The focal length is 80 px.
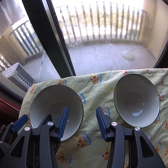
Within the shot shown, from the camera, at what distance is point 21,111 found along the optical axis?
0.666 feet

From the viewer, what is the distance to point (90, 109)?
20.2 cm

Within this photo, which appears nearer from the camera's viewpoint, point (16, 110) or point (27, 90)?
point (16, 110)

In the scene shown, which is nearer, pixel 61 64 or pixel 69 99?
pixel 69 99

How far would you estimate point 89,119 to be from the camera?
0.622ft

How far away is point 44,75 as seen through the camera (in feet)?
4.362

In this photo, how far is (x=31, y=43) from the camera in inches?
58.28

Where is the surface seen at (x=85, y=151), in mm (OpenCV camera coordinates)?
(4, 165, 145)

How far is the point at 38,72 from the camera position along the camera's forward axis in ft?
4.573

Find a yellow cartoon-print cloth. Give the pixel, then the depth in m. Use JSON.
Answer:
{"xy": [93, 129], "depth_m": 0.174}

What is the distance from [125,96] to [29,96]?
1.017 ft

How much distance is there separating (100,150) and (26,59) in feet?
8.052

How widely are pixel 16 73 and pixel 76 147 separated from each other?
4.195ft

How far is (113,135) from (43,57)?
196.8 centimetres

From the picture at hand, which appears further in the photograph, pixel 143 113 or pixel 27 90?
pixel 27 90

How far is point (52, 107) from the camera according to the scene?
18.0 cm

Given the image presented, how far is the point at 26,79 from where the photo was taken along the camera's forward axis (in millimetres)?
1107

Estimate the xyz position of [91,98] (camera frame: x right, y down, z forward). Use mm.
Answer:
(20, 40, 216)
